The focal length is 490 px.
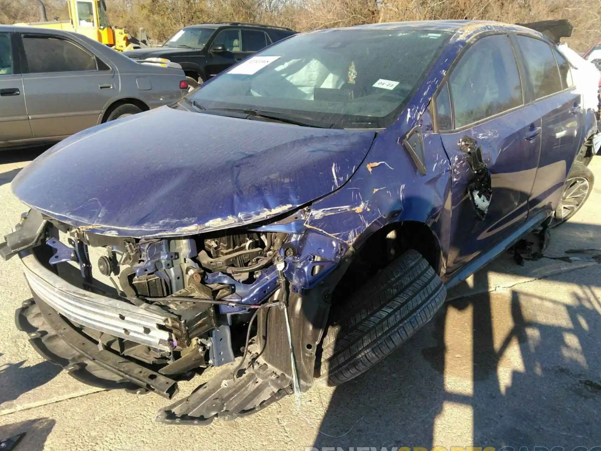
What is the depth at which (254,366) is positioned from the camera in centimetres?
217

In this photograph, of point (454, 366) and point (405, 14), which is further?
point (405, 14)

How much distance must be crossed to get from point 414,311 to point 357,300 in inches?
10.3

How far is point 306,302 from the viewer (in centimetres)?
198

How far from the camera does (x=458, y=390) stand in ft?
8.47

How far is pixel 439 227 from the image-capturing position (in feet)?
8.21

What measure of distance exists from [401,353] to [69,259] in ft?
6.16

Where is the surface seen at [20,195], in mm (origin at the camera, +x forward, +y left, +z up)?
(2332, 1311, 142)

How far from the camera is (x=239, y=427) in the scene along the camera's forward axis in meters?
2.36

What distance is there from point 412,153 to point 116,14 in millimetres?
38534

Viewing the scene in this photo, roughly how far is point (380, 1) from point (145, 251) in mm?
15370

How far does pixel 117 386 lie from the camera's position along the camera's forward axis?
2.21 m

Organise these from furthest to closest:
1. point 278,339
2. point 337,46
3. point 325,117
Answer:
point 337,46 → point 325,117 → point 278,339

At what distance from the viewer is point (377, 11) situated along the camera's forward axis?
15.4m

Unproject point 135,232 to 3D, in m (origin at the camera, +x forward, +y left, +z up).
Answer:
(1.88, 0.63, -0.03)

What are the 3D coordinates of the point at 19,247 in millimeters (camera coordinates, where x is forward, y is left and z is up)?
(2469, 1396, -110)

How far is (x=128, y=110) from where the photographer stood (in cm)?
688

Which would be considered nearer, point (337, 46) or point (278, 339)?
point (278, 339)

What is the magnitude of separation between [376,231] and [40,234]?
166cm

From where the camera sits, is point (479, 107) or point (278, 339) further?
point (479, 107)

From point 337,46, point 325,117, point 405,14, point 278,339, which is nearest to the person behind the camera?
point 278,339

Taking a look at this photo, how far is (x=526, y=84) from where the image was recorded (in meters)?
3.41

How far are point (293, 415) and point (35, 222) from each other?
163 centimetres
